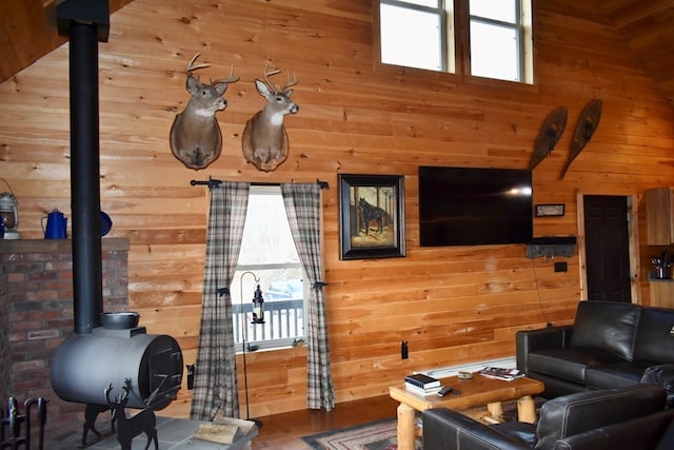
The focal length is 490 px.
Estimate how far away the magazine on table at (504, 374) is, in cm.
374.0
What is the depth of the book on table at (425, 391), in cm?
337.8
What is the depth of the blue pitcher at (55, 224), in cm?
363.5
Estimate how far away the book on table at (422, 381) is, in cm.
342.4
